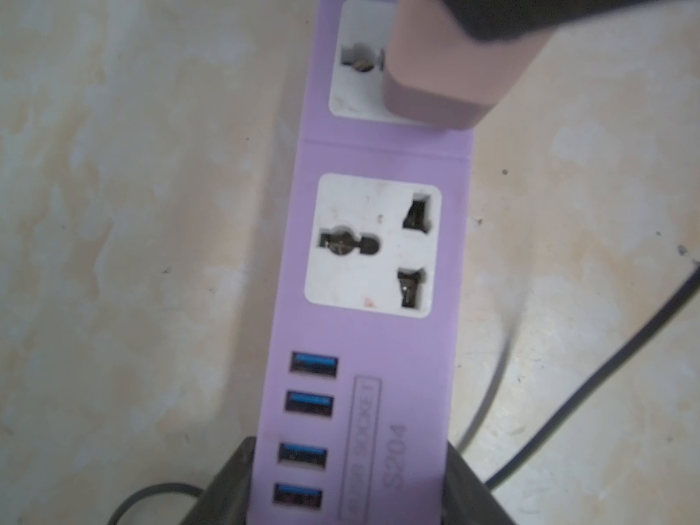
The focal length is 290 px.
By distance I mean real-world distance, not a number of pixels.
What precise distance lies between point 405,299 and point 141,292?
87mm

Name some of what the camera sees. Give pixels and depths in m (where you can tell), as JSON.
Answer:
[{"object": "thin black cable", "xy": [645, 335]}, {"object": "lavender power strip", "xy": [369, 341], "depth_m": 0.071}]

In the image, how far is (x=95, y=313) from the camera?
93 millimetres

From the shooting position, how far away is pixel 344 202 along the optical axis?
73 millimetres

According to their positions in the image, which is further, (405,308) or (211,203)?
(211,203)

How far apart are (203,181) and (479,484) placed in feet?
0.371

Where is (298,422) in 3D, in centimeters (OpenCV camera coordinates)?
(-1.3, 3.6, 6.9)

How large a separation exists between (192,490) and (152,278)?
66 mm

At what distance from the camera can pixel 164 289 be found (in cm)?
9.5

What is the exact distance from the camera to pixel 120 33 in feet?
0.339

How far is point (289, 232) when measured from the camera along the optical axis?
2.87 inches

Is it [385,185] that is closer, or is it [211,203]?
[385,185]

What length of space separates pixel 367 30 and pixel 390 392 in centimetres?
8.5

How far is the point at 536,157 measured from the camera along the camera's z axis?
0.354ft

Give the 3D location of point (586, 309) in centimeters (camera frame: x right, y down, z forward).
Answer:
(7.8, 1.5, 10.4)

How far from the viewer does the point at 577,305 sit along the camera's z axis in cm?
10.4

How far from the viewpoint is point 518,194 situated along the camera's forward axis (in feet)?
0.348
